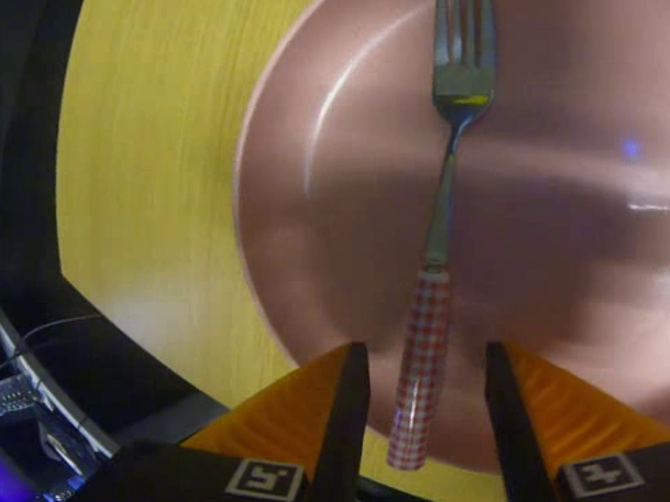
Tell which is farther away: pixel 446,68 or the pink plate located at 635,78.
pixel 446,68

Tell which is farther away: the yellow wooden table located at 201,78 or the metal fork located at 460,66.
the yellow wooden table

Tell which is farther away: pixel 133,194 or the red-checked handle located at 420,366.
pixel 133,194

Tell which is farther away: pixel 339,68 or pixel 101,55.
pixel 101,55

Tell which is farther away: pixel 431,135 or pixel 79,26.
pixel 79,26

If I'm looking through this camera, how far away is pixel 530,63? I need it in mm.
127 mm

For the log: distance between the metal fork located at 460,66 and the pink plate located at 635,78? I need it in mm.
61 mm

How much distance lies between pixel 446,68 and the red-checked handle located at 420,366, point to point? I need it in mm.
119 mm

